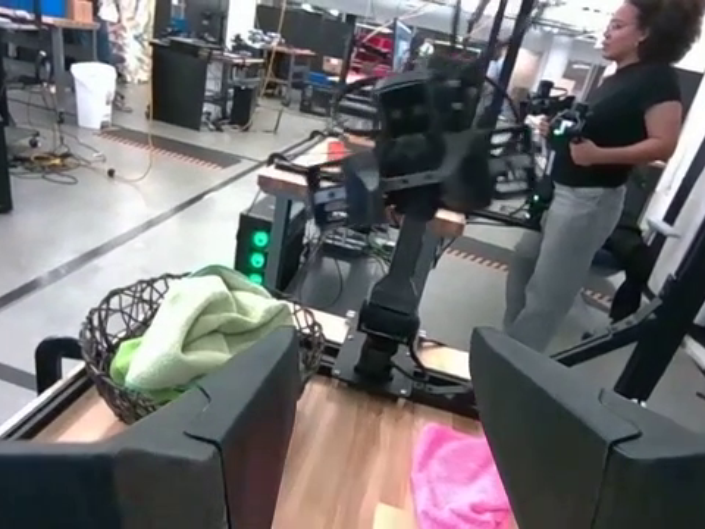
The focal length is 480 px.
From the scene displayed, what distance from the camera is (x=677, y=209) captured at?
3.32 meters

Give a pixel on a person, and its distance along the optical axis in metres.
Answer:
[602, 175], 1.726 metres

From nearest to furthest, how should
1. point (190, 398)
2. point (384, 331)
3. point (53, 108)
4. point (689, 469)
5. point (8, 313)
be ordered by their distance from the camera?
point (689, 469), point (190, 398), point (384, 331), point (8, 313), point (53, 108)

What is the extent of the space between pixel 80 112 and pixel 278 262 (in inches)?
156.92

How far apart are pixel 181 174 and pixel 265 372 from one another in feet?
15.01

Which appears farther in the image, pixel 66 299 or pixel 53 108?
pixel 53 108

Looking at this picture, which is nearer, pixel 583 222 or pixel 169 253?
pixel 583 222

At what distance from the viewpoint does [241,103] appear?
5815 millimetres

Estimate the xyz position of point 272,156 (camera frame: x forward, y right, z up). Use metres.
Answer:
(2.060, -0.347, 0.467)

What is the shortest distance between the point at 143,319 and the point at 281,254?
1.49 meters

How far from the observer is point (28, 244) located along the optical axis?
2699mm

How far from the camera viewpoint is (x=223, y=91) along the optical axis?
5.70 meters

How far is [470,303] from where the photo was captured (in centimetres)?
305.1

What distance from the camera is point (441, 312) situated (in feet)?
9.43

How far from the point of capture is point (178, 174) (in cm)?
429.6

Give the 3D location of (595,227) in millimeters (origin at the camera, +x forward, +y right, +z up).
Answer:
(1768, 901, 139)

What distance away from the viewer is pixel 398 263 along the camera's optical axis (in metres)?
0.70

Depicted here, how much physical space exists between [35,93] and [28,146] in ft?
4.39
